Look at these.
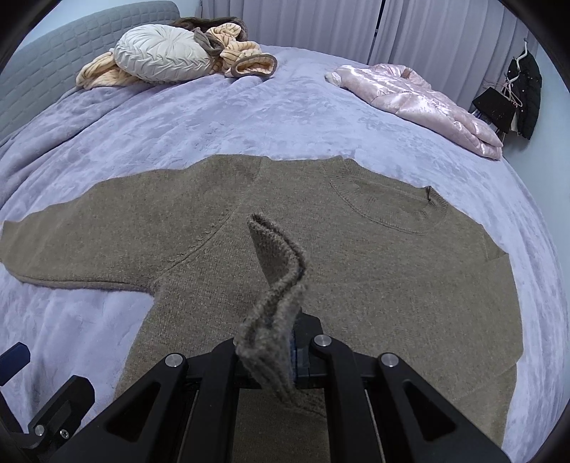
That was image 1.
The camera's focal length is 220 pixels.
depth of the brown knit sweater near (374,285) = 169mm
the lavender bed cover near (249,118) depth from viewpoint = 313mm
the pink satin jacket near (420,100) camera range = 390mm
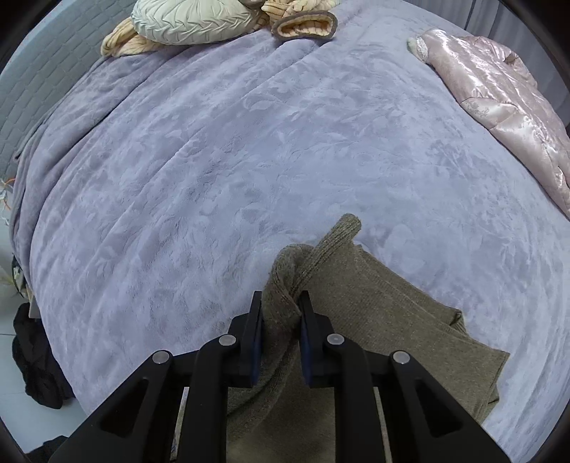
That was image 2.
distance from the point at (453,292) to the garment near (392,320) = 91mm
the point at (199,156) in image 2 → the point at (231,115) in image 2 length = 70mm
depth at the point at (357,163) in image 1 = 258mm
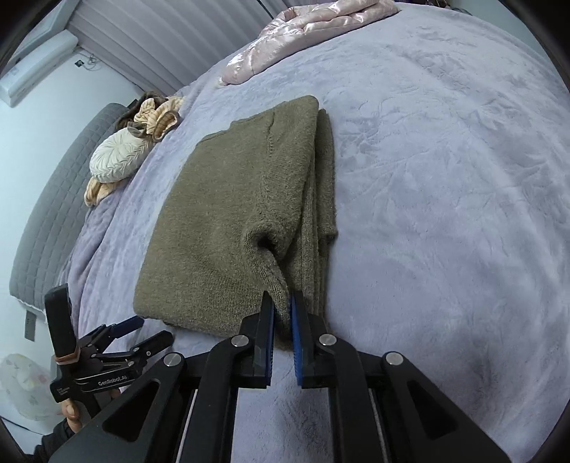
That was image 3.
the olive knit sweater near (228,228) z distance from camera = 171mm
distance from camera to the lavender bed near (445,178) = 119mm
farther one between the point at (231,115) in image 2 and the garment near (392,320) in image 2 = the point at (231,115) in image 2
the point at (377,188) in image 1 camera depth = 242mm
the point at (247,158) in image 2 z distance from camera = 238mm
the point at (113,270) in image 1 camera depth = 147mm
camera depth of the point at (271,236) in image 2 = 217mm
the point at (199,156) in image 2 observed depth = 240mm
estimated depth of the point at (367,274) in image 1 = 175mm
